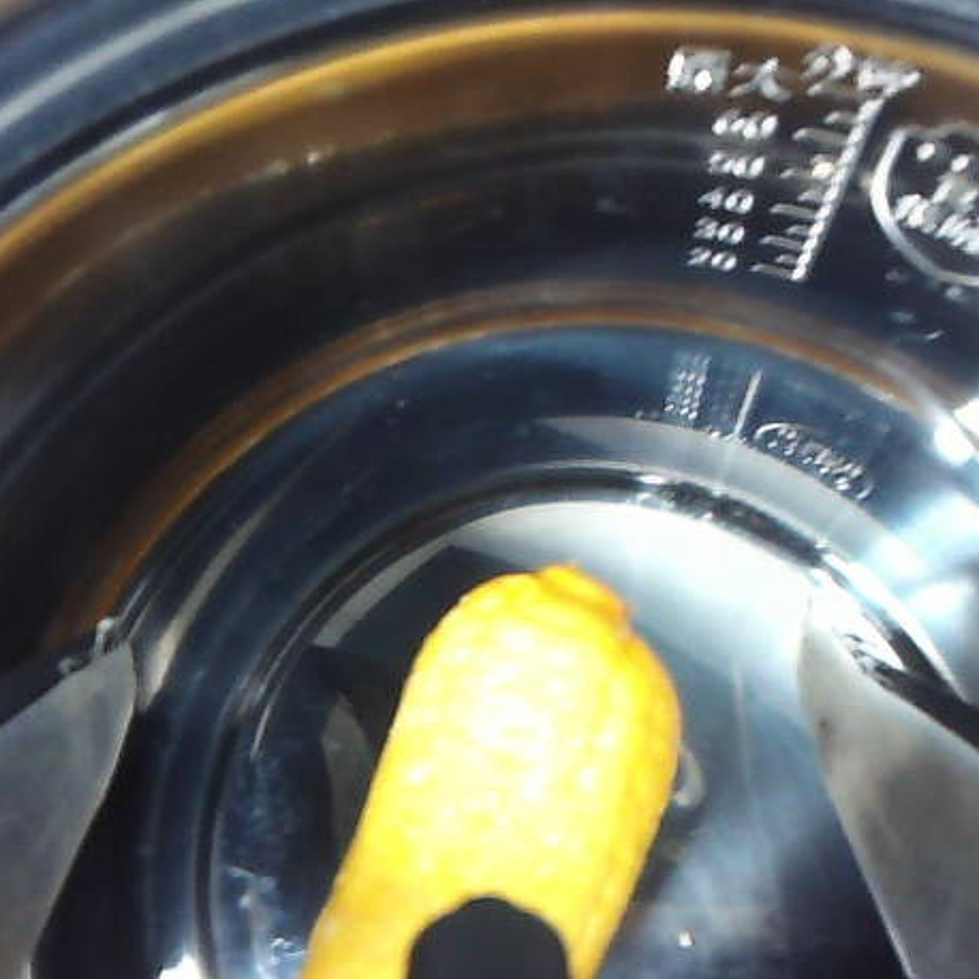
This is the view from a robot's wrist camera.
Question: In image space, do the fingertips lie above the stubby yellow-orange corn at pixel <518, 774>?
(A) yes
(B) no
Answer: (A)

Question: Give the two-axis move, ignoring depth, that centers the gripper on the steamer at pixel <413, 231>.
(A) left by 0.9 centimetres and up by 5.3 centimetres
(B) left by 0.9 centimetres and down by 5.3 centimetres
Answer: (A)

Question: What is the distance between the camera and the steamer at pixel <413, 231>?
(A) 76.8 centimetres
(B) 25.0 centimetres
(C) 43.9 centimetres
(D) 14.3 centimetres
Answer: (D)

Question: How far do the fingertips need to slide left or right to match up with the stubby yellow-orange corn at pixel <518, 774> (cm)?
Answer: Right by 0.5 centimetres.

